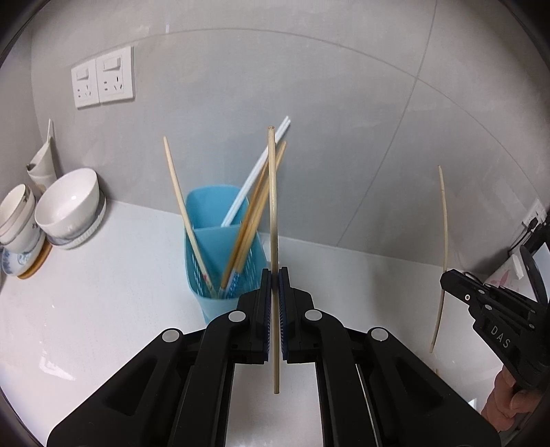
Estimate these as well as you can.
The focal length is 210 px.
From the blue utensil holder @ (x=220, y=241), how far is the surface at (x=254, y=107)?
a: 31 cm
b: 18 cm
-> b
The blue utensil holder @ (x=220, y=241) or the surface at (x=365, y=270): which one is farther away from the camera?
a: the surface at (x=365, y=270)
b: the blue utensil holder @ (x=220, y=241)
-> a
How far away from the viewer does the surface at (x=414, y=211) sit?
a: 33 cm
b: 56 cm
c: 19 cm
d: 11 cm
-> a
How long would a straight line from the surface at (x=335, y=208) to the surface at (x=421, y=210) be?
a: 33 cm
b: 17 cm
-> b
